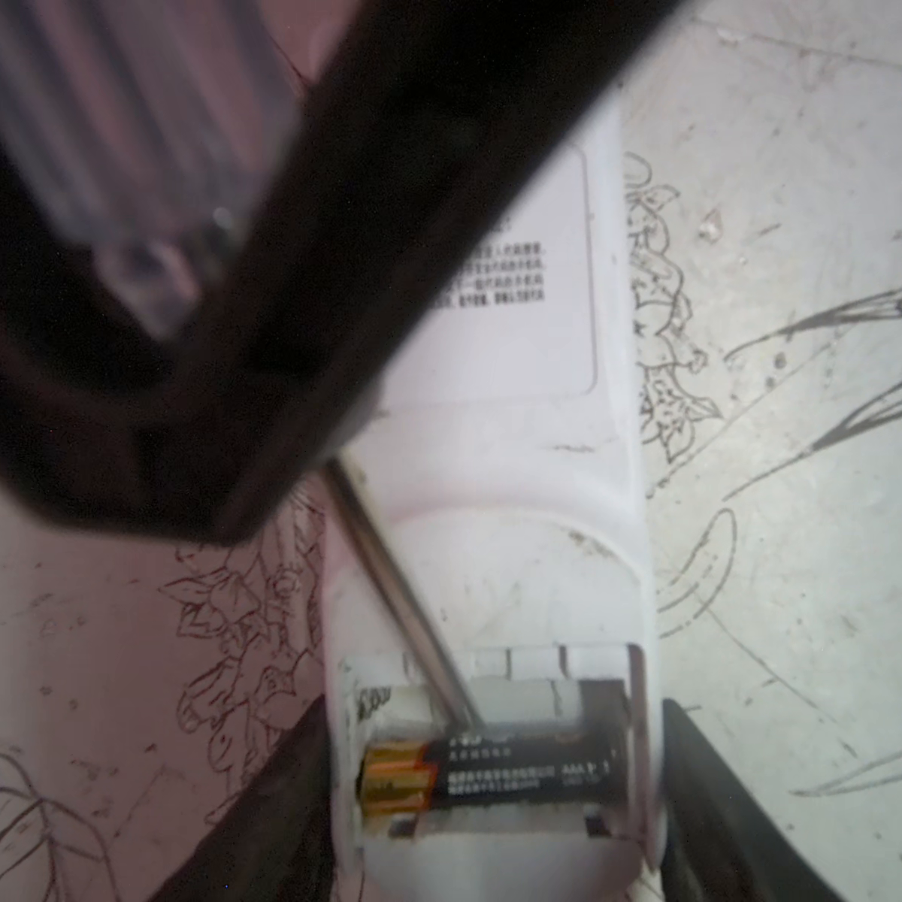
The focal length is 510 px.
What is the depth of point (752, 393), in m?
0.100
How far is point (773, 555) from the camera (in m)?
0.098
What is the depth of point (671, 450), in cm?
10.0
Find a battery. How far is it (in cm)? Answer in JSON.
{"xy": [421, 775], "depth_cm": 8.3}
